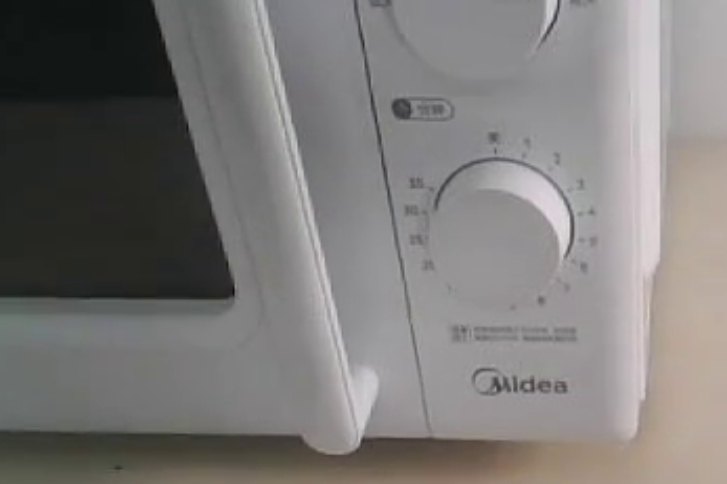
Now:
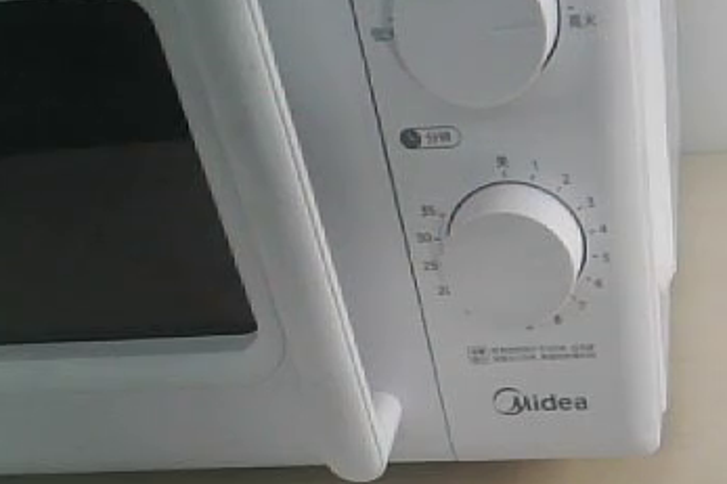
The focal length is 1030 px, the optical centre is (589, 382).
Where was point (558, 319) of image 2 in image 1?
[541, 301]
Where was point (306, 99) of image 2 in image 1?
[298, 63]
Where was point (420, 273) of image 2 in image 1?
[405, 246]
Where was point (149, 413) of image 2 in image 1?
[121, 375]
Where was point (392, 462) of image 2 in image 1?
[367, 436]
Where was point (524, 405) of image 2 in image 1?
[503, 386]
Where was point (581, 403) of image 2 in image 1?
[560, 386]
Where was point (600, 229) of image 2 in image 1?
[588, 212]
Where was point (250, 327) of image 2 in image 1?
[228, 293]
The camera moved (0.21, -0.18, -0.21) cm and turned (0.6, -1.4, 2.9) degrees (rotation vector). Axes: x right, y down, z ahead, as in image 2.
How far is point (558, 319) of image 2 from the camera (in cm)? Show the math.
Same point in image 1: (541, 301)
Lens distortion: small
Without the rotation = (541, 301) rotated by (-0.6, 1.4, -2.9) degrees = (562, 314)
Parallax in y = 314 - 319 = -5 px, too small to triangulate
Estimated depth ≈ 34.5 cm
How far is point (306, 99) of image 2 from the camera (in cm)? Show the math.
Same point in image 1: (298, 63)
Lens distortion: small
Without the rotation = (298, 63) rotated by (-0.6, 1.4, -2.9) degrees = (311, 91)
Parallax in y = 91 - 99 = -8 px, too small to triangulate
Estimated depth ≈ 31.4 cm
